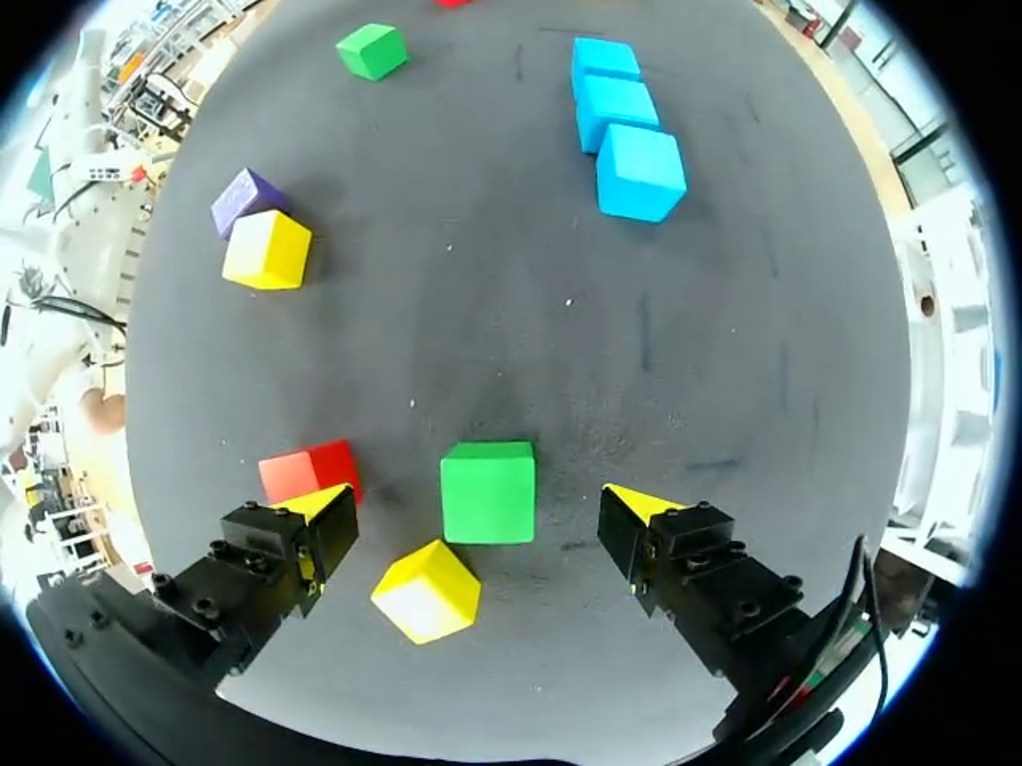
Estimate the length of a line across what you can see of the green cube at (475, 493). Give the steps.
Actual span ≈ 3.0 cm
Edge pixels: (439, 493), (535, 493)
Apparent span = 535 - 439 = 96 px
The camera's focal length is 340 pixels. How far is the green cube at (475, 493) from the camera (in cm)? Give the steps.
Depth = focal length * actual span / apparent span = 340 * 3.0 / 96 = 10.6 cm
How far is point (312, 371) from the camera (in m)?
0.141
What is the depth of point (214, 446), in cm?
14.9
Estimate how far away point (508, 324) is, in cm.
13.2
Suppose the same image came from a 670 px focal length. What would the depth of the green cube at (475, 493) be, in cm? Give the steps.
Depth = focal length * actual span / apparent span = 670 * 3.0 / 96 = 20.9 cm
